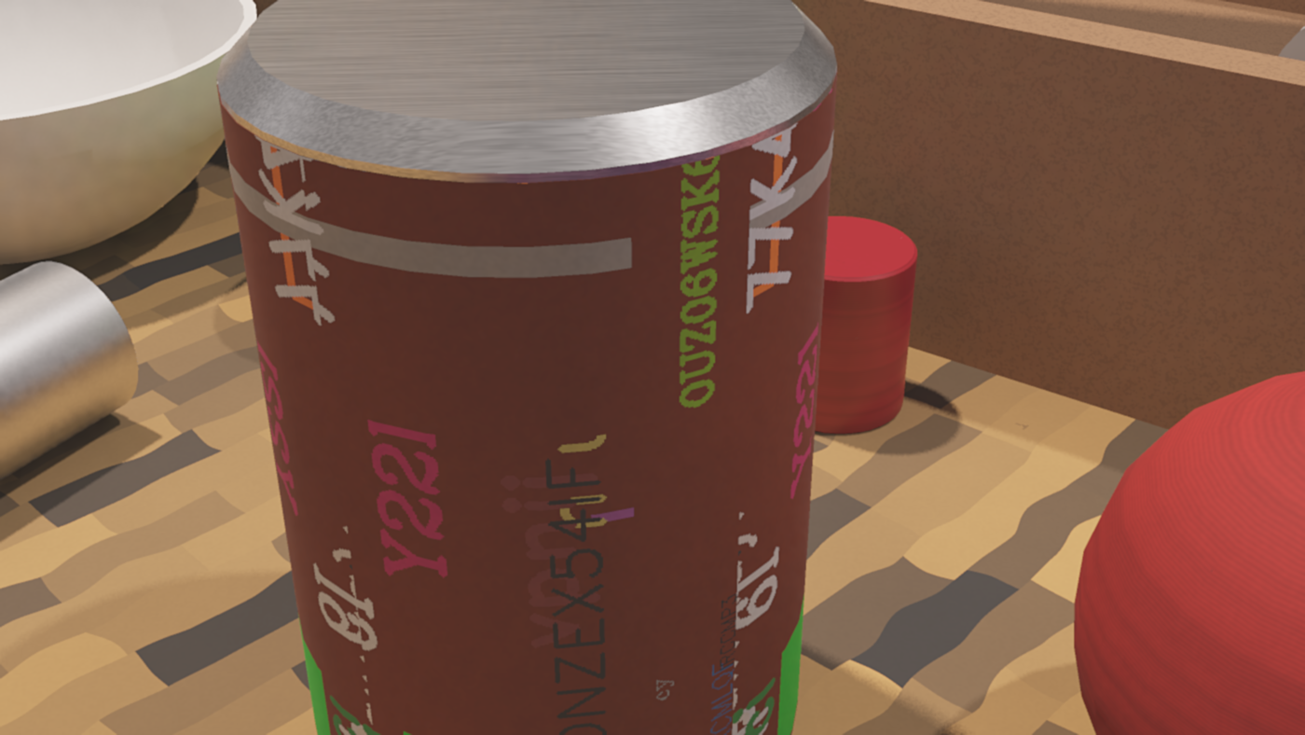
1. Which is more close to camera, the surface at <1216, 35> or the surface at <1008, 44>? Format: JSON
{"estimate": "surface at <1008, 44>"}
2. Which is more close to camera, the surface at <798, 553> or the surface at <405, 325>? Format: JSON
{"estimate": "surface at <405, 325>"}
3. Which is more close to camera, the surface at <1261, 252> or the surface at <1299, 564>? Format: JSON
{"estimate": "surface at <1299, 564>"}
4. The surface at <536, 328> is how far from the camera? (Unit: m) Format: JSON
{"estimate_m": 0.161}
